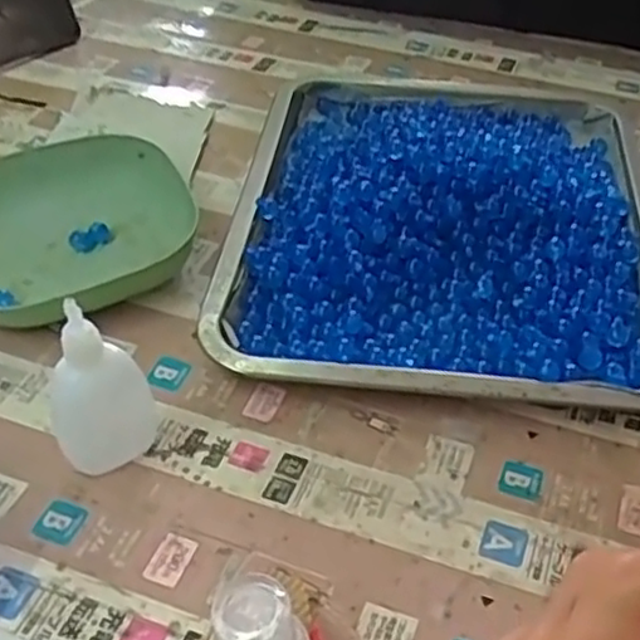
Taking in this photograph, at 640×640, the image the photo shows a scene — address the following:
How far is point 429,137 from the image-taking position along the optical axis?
0.526 meters

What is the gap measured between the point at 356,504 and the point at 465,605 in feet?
0.224

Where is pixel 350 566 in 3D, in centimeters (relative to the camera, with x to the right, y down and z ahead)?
(1.5, 10.9, 35.5)

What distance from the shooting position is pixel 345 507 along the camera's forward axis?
1.234 ft

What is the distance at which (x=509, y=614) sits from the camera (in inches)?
13.24

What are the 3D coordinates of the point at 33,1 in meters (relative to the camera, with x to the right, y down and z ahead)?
(-0.230, -0.259, 0.684)

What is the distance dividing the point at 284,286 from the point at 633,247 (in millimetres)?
209

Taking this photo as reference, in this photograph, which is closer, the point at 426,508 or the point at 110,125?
the point at 426,508

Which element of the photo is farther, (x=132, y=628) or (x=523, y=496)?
(x=523, y=496)

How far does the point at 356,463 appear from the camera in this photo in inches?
15.59

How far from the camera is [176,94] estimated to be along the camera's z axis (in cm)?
64.2

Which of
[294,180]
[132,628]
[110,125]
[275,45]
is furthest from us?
[275,45]

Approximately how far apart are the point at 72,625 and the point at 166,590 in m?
0.039

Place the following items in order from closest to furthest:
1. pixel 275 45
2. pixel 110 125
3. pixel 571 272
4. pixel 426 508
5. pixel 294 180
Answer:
1. pixel 426 508
2. pixel 571 272
3. pixel 294 180
4. pixel 110 125
5. pixel 275 45

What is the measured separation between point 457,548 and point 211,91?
0.445 m

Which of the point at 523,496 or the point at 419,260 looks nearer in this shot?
the point at 523,496

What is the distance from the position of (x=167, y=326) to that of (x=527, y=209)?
22.7 centimetres

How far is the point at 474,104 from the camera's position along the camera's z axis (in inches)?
23.66

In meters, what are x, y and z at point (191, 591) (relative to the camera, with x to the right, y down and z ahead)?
(-0.053, 0.116, 0.349)

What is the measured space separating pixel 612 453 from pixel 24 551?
279 millimetres

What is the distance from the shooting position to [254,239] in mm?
487

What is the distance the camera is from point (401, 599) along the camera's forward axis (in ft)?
1.126

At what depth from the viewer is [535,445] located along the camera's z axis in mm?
398
